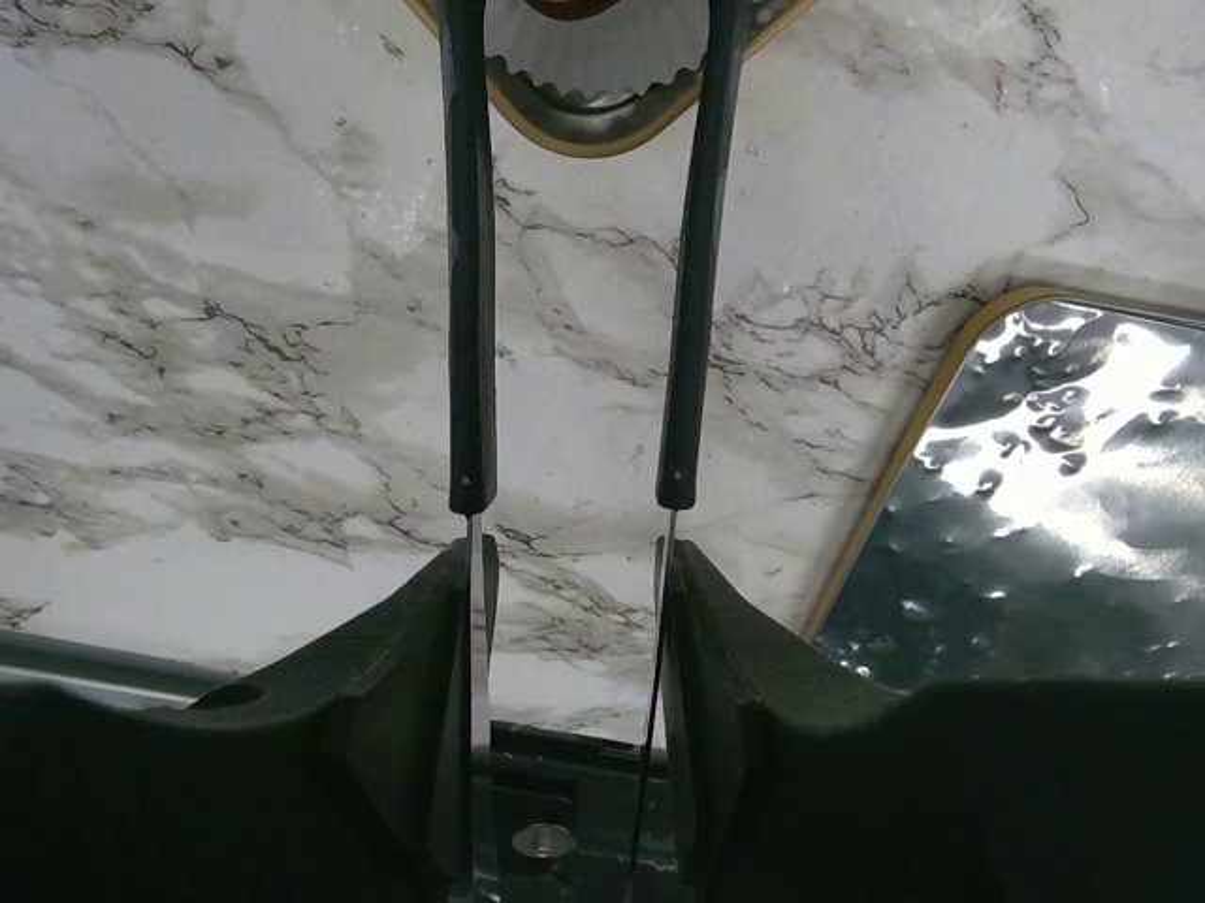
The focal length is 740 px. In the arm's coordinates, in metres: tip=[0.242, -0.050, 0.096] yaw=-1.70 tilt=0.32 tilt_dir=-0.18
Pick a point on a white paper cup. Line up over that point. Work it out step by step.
White paper cup: at (584, 57)
Where the gripper would land: (581, 375)
Gap right in the picture ≈ 0.003 m
Gap up in the picture ≈ 0.087 m
Picture right, in the arm's axes = (cos(yaw), sin(yaw)) = (cos(-1.70), sin(-1.70)) = (-0.129, -0.992)
Picture up, in the arm's axes = (-sin(yaw), cos(yaw)) = (0.992, -0.129)
Move = gap right * picture right + gap up * picture up = 0.003 * (-0.129, -0.992) + 0.087 * (0.992, -0.129) = (0.086, -0.014) m
Target = tip + move = (0.242, -0.050) + (0.086, -0.014) = (0.328, -0.064) m
Distance to move = sqrt(0.086^2 + (-0.014)^2) = 0.087 m
Lined up to begin with (within 0.02 m)? 0.087 >= 0.02, so no
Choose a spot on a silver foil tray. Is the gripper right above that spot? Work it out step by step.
Silver foil tray: at (1027, 508)
Where the gripper would land: (581, 375)
Gap right in the picture ≈ 0.149 m
Gap up in the picture ≈ -0.050 m
Picture right, in the arm's axes = (cos(yaw), sin(yaw)) = (cos(-1.70), sin(-1.70)) = (-0.129, -0.992)
Picture up, in the arm's axes = (-sin(yaw), cos(yaw)) = (0.992, -0.129)
Move = gap right * picture right + gap up * picture up = 0.149 * (-0.129, -0.992) + (-0.050) * (0.992, -0.129) = (-0.069, -0.141) m
Target = tip + move = (0.242, -0.050) + (-0.069, -0.141) = (0.173, -0.191) m
Distance to move = sqrt((-0.069)^2 + (-0.141)^2) = 0.157 m
Lined up (within 0.02 m)? 0.157 >= 0.02, so no
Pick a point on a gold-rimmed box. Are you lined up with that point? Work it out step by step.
Gold-rimmed box: at (603, 136)
Where the gripper would land: (581, 375)
Gap right in the picture ≈ 0.005 m
Gap up in the picture ≈ 0.075 m
Picture right, in the arm's axes = (cos(yaw), sin(yaw)) = (cos(-1.70), sin(-1.70)) = (-0.129, -0.992)
Picture up, in the arm's axes = (-sin(yaw), cos(yaw)) = (0.992, -0.129)
Move = gap right * picture right + gap up * picture up = 0.005 * (-0.129, -0.992) + 0.075 * (0.992, -0.129) = (0.074, -0.015) m
Target = tip + move = (0.242, -0.050) + (0.074, -0.015) = (0.316, -0.065) m
Distance to move = sqrt(0.074^2 + (-0.015)^2) = 0.076 m
Lined up (within 0.02 m)? 0.076 >= 0.02, so no
